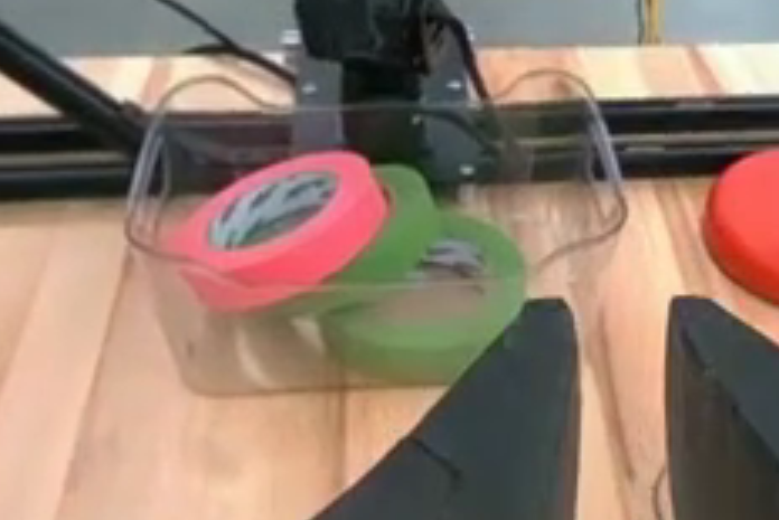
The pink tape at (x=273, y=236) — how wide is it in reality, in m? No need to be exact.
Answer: roughly 0.11 meters
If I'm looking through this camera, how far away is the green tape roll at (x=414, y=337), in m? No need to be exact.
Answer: The depth is 0.58 meters.
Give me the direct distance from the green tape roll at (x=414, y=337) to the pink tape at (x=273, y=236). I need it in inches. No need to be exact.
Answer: About 4 inches apart.
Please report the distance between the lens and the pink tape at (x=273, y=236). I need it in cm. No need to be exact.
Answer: Around 59 centimeters.
